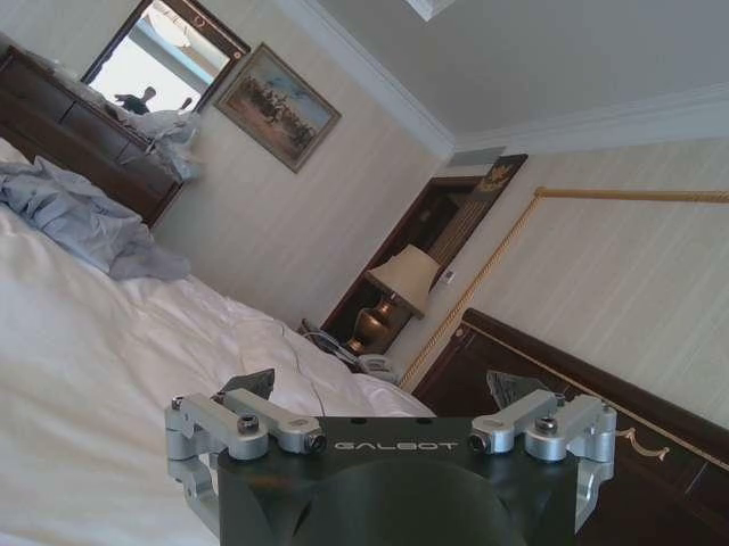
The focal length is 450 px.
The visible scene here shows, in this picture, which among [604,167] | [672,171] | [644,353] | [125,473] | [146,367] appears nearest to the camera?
[125,473]

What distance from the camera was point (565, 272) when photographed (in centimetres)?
200.4

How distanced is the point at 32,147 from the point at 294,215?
1.783 m

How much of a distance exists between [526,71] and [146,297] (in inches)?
95.15

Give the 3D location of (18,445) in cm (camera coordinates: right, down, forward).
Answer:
(-33.3, 16.5, 43.2)

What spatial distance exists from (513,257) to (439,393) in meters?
0.825

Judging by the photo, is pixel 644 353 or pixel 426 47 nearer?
pixel 644 353

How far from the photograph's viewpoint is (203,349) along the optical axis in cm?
96.5

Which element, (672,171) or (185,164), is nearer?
(672,171)

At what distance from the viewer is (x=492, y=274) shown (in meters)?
2.424

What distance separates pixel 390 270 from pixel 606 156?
1267mm

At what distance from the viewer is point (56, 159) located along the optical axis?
2697 millimetres

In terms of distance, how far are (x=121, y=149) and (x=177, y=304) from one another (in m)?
2.077

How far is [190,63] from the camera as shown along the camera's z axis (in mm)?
3204

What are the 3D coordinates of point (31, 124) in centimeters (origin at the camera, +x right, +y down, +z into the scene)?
(-195.6, -90.8, 263.5)

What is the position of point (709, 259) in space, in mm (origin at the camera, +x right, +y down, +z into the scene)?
(1188, -57, 1505)

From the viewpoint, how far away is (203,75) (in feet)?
10.653

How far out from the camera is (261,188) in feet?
11.701

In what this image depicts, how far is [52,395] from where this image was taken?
1.735 feet

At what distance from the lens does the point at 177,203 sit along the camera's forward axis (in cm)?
340.3

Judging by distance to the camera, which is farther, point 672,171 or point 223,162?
point 223,162

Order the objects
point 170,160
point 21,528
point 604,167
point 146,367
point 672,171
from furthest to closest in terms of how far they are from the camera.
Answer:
point 170,160 → point 604,167 → point 672,171 → point 146,367 → point 21,528

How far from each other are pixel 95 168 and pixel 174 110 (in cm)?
64.7
